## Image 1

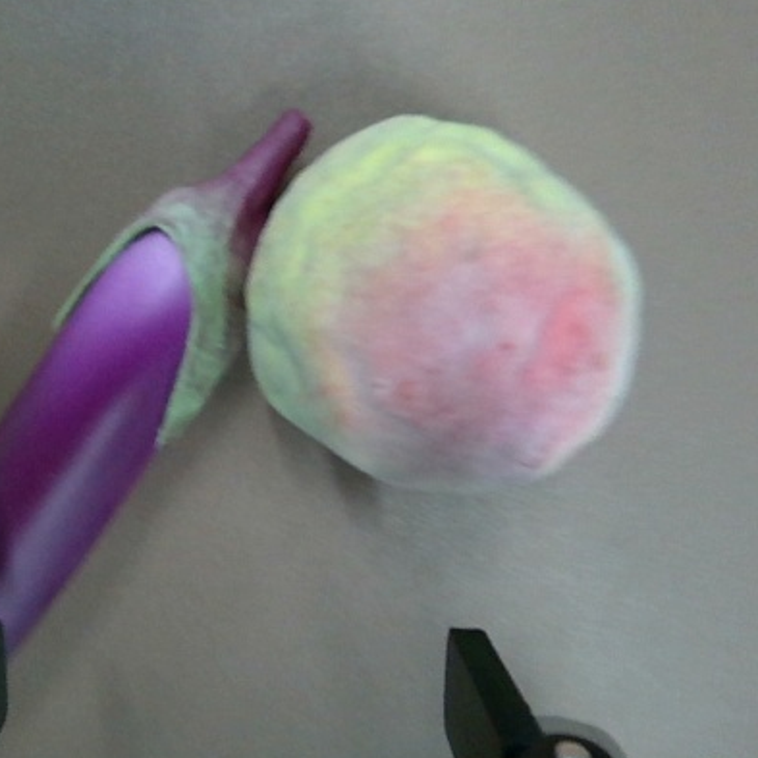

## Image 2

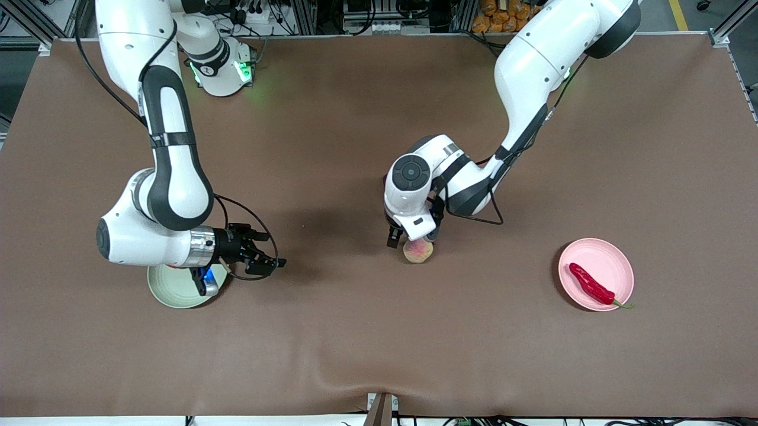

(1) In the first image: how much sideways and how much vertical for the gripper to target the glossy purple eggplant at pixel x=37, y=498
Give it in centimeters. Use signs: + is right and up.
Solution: (-4.2, 3.7)
